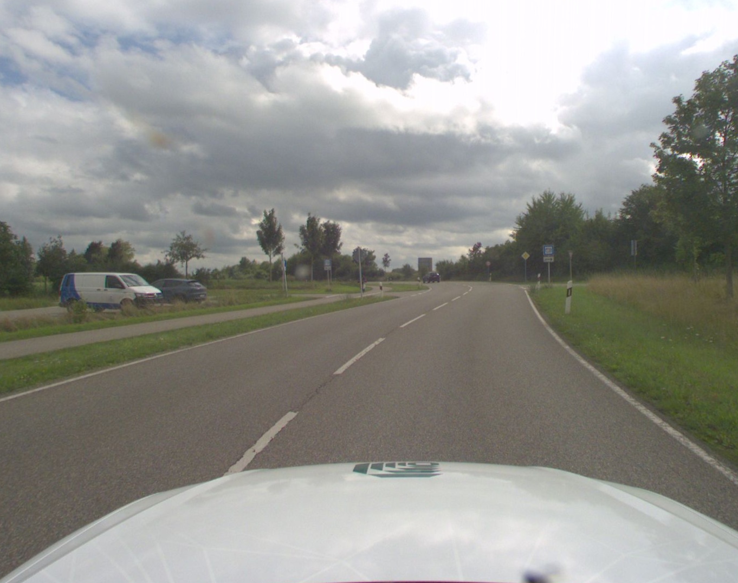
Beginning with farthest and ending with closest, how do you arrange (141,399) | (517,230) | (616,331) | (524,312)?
(517,230), (524,312), (616,331), (141,399)

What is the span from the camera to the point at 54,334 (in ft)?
52.1

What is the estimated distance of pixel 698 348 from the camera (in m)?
9.71

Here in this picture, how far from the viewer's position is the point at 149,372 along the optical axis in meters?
7.96

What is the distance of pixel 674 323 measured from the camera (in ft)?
42.9

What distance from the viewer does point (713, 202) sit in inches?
602

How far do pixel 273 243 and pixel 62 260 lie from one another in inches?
709

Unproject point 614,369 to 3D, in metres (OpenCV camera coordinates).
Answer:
(3.57, 1.11, 7.56)

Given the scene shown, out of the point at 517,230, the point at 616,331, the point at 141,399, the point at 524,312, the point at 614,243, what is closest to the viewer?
the point at 141,399

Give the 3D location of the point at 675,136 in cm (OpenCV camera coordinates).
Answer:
(962, -480, 1586)

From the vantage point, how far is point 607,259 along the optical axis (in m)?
47.1

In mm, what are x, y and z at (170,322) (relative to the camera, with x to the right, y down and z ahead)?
(-7076, 1077, 19219)

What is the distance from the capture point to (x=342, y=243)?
57024 millimetres

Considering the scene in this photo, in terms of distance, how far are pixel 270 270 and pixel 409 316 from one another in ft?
125

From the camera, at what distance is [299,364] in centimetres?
839

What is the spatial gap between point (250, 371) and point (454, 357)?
334 centimetres

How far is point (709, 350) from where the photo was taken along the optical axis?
9481mm

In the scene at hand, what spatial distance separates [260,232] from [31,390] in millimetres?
45704

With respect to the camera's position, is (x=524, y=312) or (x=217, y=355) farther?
(x=524, y=312)

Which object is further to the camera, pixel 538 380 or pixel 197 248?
pixel 197 248

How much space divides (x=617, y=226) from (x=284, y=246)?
3196cm

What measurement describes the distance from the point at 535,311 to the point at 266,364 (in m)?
11.1

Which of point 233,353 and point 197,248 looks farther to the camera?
point 197,248
